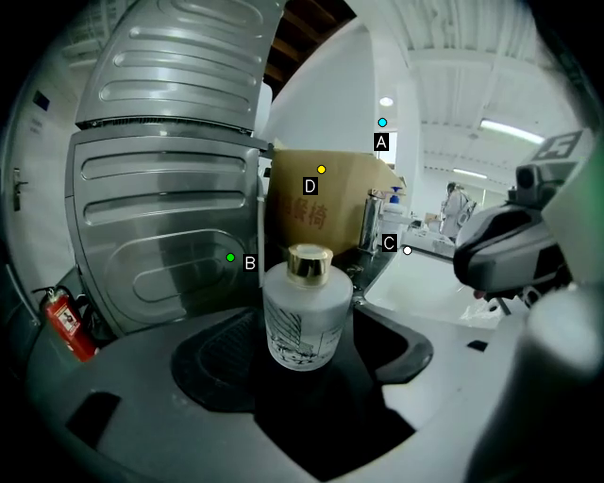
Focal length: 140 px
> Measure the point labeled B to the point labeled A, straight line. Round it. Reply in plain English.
That's roughly 628 cm.
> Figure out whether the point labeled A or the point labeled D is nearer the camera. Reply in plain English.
Should be the point labeled D.
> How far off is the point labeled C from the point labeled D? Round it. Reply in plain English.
Roughly 42 cm in a straight line.
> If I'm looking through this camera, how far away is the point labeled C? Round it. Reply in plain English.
The point labeled C sits about 45 cm away.
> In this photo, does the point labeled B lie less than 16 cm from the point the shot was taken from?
no
